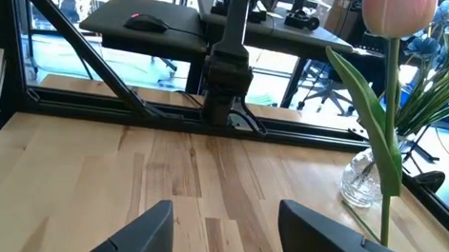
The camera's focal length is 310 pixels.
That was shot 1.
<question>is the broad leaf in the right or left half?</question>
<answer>Right.</answer>
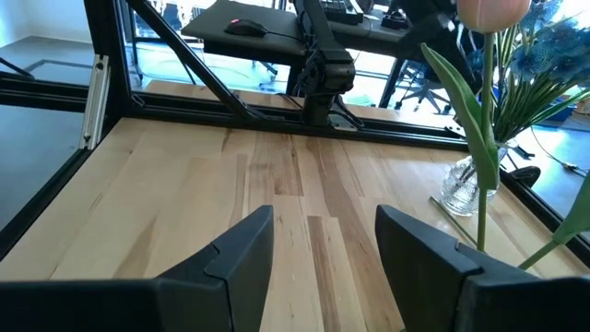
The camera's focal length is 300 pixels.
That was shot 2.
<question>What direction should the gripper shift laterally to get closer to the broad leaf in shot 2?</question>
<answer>Right.</answer>
